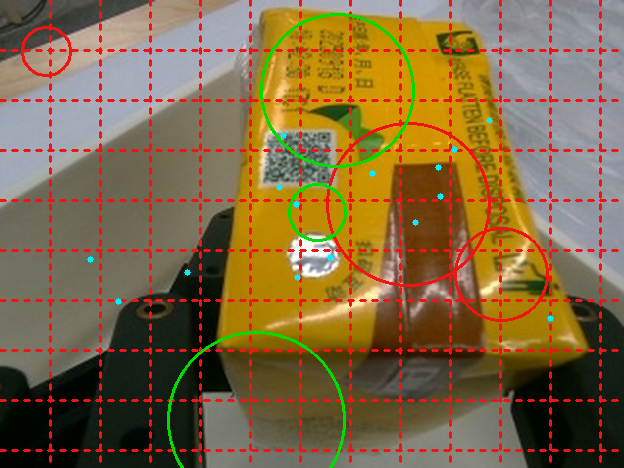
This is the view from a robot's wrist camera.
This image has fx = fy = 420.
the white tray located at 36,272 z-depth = 12.4 centimeters
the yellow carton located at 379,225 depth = 6.8 centimeters
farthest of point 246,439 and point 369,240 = point 246,439
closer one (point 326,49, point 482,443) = point 326,49
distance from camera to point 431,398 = 7.6 centimeters
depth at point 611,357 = 6.6 centimeters
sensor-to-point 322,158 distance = 7.3 centimeters
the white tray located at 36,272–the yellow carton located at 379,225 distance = 11.1 centimeters
